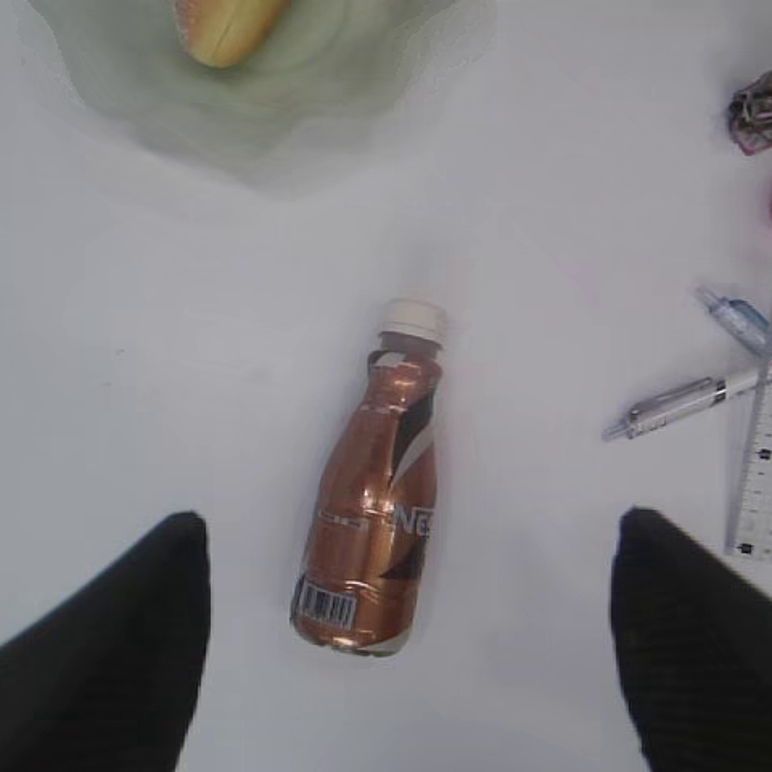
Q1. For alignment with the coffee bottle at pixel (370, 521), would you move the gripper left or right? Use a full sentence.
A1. To center on the coffee bottle at pixel (370, 521), the arm must translate left.

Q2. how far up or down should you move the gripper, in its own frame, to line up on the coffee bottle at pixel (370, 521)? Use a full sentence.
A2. The TCP, moving up or down in the gripper frame to center on the coffee bottle at pixel (370, 521), needs to go 4.9 inches down.

